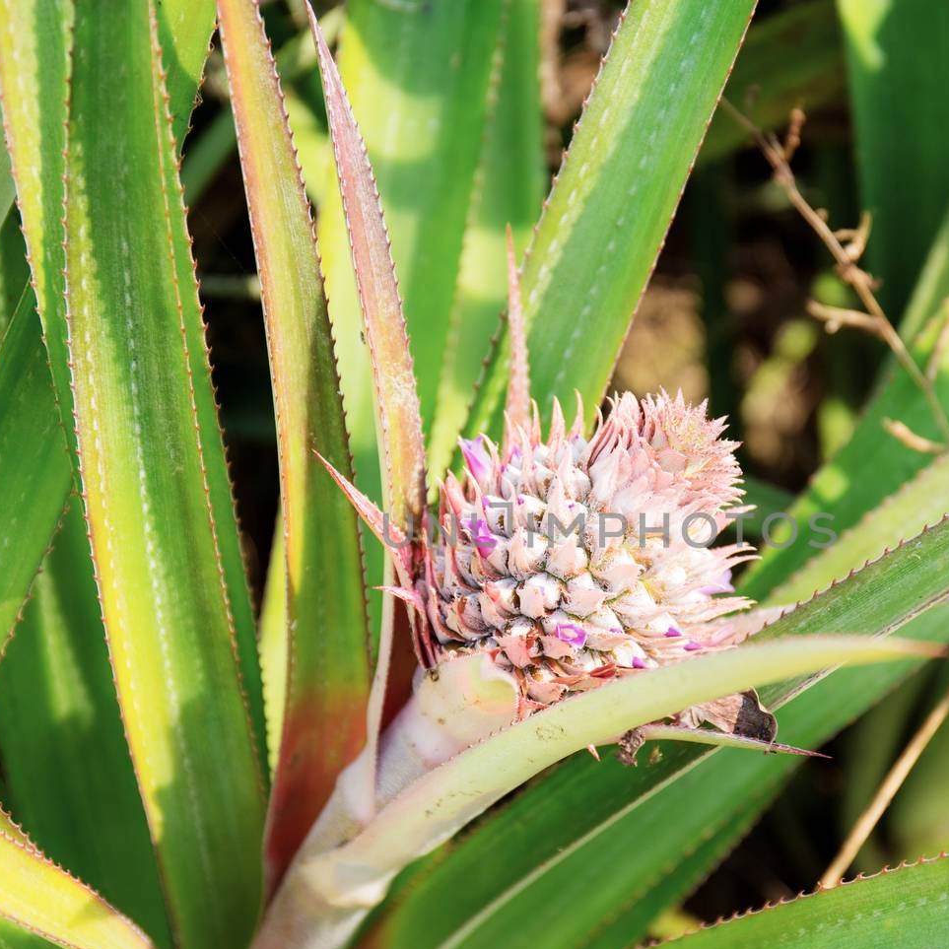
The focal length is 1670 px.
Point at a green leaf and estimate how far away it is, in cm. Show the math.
Position in the image: (574, 735)
Opposite edges: (308, 862), (937, 649)
Size in pixels = √((937 − 308)² + (862 − 649)²) = 664 px
Real size ≈ 17.0 cm
Distance = focal length × real size ÷ size in pixels = 1670 × 17.0 ÷ 664 = 42.8 cm
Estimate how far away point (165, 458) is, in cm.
51.0
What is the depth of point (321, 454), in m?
0.509
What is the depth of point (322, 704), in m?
0.546
